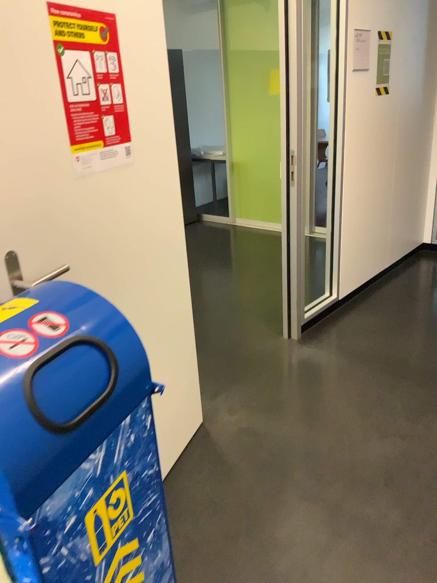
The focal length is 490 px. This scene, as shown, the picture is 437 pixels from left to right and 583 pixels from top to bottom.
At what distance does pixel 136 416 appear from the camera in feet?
3.32

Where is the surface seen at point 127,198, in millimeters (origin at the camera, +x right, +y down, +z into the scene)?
(-289, -279, 1559)

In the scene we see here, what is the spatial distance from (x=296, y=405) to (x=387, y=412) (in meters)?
0.42

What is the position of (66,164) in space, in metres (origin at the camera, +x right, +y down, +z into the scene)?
(-0.40, -0.32, 1.28)

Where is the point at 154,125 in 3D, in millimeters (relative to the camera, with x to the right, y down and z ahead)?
(-215, -547, 1664)

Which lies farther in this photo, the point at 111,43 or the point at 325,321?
the point at 325,321

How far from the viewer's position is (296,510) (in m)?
1.77

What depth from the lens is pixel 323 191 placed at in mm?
3088

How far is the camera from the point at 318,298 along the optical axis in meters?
3.26

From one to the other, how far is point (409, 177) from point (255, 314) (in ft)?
5.46

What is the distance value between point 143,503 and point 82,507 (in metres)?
0.23

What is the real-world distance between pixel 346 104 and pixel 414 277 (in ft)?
4.92

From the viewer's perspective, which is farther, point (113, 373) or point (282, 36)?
point (282, 36)

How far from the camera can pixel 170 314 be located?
1.91 m

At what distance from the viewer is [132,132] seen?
1.55 metres

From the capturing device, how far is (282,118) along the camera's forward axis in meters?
2.51

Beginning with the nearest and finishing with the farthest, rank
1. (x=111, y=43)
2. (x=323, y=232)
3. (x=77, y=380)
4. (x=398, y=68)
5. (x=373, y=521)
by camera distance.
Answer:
(x=77, y=380) → (x=111, y=43) → (x=373, y=521) → (x=323, y=232) → (x=398, y=68)

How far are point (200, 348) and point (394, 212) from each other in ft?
6.21

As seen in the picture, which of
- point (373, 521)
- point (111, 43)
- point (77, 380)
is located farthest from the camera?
point (373, 521)

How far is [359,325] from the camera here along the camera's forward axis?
3086 mm

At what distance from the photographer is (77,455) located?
84 centimetres

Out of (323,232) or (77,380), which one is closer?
(77,380)

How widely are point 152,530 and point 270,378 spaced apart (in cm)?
154
